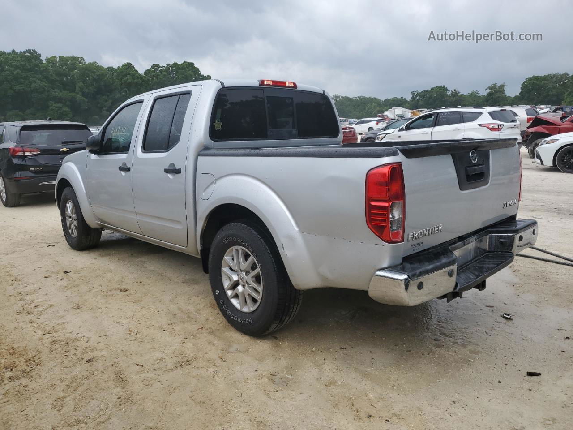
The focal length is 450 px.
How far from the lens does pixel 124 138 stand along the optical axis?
4566mm

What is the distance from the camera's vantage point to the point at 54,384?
2.74m

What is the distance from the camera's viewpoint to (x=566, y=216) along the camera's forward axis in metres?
6.76

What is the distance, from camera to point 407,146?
252 centimetres

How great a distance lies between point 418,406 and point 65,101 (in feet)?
225

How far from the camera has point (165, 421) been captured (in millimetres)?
2396

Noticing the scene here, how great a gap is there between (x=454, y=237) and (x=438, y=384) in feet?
2.99

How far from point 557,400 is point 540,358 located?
486mm

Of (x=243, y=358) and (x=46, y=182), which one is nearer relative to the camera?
(x=243, y=358)

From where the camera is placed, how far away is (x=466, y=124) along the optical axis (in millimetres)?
13273

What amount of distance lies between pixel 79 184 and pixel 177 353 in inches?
121

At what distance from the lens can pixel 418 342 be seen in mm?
3193

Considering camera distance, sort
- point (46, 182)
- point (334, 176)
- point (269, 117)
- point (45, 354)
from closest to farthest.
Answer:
1. point (334, 176)
2. point (45, 354)
3. point (269, 117)
4. point (46, 182)

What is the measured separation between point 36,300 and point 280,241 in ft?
8.44

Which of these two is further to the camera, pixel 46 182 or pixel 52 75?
pixel 52 75

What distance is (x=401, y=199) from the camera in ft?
8.07

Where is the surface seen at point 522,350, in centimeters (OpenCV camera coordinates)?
(160, 92, 304)

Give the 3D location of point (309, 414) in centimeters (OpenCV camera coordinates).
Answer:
(12, 108, 243)

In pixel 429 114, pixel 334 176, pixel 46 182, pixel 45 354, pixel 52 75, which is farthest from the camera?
pixel 52 75

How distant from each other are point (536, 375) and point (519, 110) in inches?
959

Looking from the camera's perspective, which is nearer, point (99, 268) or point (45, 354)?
point (45, 354)

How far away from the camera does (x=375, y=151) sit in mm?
2443

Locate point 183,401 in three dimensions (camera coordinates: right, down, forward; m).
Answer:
(-0.59, 1.07, 2.57)
